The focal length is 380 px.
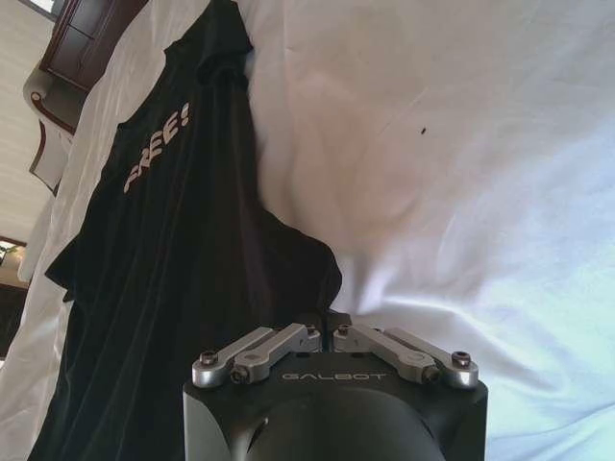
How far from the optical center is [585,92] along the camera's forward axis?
6.87 inches

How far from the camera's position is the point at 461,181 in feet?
0.671

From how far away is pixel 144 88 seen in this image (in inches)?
30.23

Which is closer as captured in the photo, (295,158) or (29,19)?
(295,158)

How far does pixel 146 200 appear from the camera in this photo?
51.6 cm

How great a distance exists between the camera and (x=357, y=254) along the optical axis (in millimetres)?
241

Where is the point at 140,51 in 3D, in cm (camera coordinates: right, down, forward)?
(-42.8, -48.1, 98.2)

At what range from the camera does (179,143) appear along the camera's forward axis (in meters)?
0.511

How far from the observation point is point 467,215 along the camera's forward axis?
201 millimetres

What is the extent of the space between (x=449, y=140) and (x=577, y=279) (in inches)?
3.75

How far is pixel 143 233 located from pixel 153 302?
0.505ft

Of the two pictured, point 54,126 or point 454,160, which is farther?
point 54,126

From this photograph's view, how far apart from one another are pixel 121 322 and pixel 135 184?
232mm

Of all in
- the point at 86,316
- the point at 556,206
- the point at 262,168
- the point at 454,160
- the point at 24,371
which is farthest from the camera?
the point at 24,371

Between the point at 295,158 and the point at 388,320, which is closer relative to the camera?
the point at 388,320

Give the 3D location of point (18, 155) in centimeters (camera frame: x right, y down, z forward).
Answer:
(-264.8, -73.6, 346.8)

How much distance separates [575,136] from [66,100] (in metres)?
3.436

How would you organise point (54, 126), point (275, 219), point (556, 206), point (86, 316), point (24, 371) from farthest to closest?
1. point (54, 126)
2. point (24, 371)
3. point (86, 316)
4. point (275, 219)
5. point (556, 206)

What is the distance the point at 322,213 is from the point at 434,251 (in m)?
0.090

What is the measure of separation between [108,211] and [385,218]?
0.514 meters

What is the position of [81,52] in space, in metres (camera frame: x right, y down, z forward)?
(-1.607, -1.318, 2.697)

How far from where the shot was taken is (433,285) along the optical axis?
20.8cm

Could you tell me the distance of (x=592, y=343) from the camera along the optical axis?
0.179m
